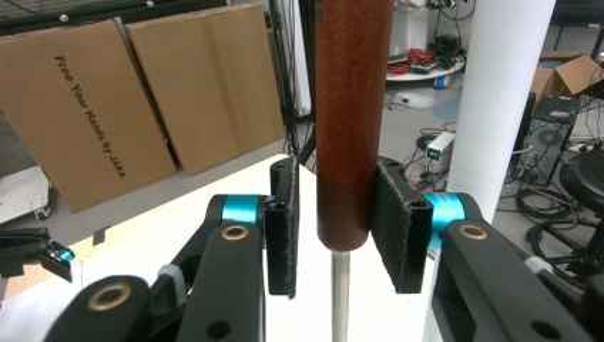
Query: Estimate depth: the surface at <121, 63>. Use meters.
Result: 1.61 m.
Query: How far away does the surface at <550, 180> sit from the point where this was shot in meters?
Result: 1.43 m.
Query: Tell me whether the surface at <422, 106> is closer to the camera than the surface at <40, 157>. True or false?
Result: False.
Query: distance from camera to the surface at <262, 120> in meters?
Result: 2.12 m.
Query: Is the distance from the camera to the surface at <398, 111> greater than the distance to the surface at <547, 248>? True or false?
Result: True.
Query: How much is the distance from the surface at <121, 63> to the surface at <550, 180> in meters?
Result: 2.19 m.
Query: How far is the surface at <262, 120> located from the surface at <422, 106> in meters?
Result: 1.25 m.
